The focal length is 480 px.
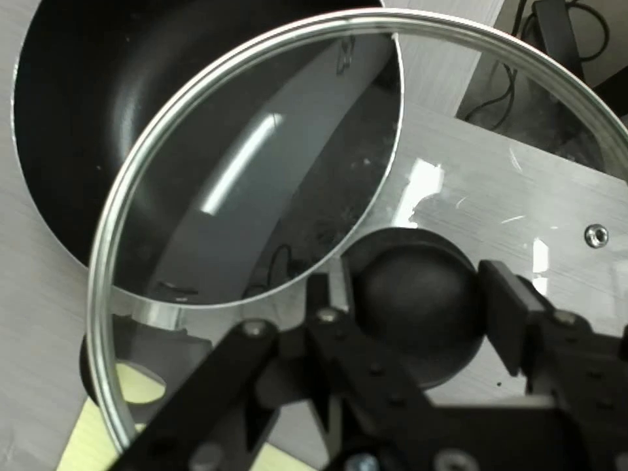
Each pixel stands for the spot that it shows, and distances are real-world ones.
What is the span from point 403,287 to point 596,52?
139.7 cm

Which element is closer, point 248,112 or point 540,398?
point 540,398

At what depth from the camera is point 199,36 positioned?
1.254ft

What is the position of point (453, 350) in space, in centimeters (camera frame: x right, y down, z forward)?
(4.5, 3.7, 15.3)

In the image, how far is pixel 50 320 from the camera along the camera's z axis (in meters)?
0.425

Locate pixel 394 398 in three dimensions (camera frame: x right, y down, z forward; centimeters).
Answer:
(1.5, 3.0, 8.9)

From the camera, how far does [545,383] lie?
109mm

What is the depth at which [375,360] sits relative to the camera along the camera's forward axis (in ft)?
0.327

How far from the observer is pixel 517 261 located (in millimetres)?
354

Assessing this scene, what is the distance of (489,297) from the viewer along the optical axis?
0.157m

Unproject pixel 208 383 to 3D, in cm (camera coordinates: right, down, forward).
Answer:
(-2.2, 3.1, 10.0)

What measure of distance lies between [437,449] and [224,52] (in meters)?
0.364

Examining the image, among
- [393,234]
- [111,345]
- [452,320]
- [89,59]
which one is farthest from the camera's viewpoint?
[89,59]

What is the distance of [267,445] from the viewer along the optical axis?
1.273 feet

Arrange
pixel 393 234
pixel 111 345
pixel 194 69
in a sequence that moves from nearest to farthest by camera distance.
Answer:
pixel 393 234 → pixel 111 345 → pixel 194 69

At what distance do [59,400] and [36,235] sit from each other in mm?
145

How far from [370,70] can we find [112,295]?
0.154 metres

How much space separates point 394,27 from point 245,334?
165mm

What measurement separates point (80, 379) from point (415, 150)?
0.341 meters

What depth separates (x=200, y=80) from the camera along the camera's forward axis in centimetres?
20.7

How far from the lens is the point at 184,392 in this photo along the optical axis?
97 millimetres

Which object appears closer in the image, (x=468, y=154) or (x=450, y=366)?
(x=450, y=366)

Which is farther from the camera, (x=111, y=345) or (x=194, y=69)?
(x=194, y=69)
